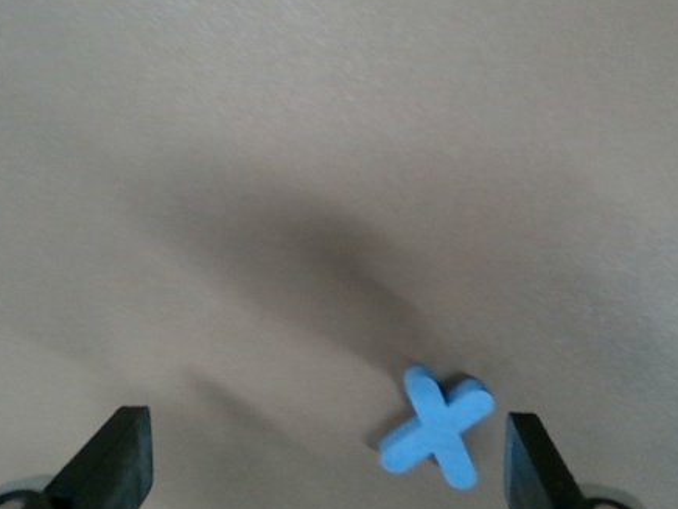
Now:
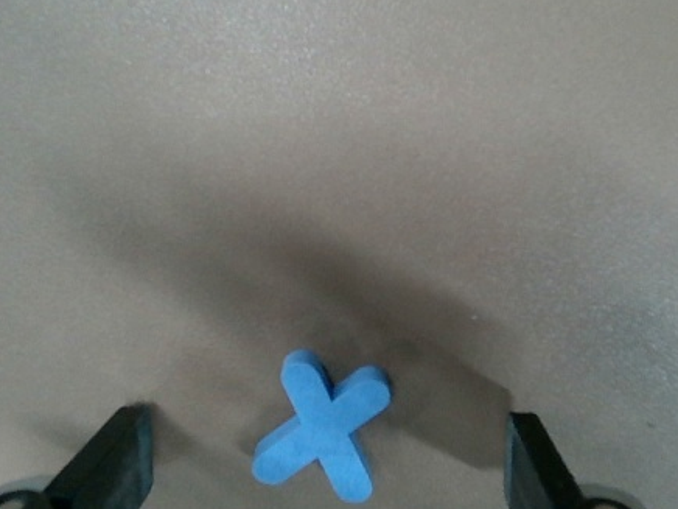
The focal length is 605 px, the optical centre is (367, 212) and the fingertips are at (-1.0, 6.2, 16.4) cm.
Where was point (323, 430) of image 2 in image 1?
[438, 429]
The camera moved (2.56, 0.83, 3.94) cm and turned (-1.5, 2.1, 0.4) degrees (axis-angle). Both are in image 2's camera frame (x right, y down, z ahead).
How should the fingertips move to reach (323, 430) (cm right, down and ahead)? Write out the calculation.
Same point in image 1: (438, 429)
Lens distortion: small
Corrected for the turn = (438, 429) rotated by (1.5, -2.1, -0.4) degrees = (417, 410)
Disparity in x = 417 - 323 = 94 px
Pixels from centre = 417 - 367 = 50 px
Depth = (focal length * move right - pixels from centre * move ahead) / disparity = (605 * 2.56 - 50 * 3.94) / 94 = (1548.8 - 197) / 94 = 1351.8 / 94 = 14.4 cm
Right of the camera = (x - centre x) * depth / focal length = (323 - 367) * 14.4 / 605 = -1.0 cm
Down from the camera = (y - centre y) * depth / focal length = (430 - 212) * 14.4 / 605 = 5.2 cm
Offset = (right, down, depth) - fingertips = (-1.0, 5.2, 14.4) - (-1.0, 6.2, 16.4) = (0.0, -1.0, -2.0) cm
Is that point where the fingertips would close? maybe
